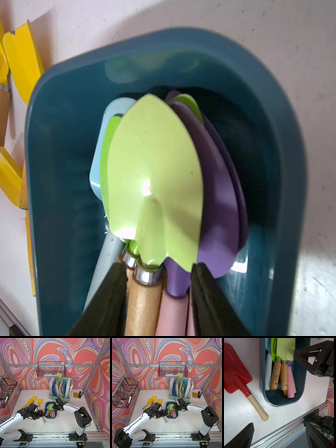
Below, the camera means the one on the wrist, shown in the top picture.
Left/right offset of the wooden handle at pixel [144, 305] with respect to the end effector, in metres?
Left: 0.012 metres
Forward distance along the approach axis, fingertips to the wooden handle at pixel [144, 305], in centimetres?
0.6 centimetres
